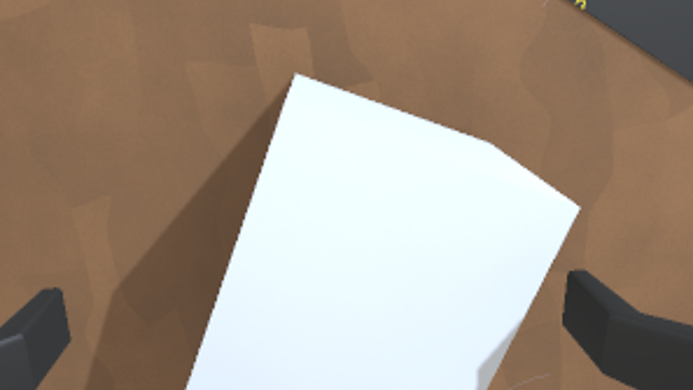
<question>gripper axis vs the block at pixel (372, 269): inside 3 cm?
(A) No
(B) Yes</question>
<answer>B</answer>
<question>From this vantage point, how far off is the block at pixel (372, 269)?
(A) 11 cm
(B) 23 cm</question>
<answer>A</answer>
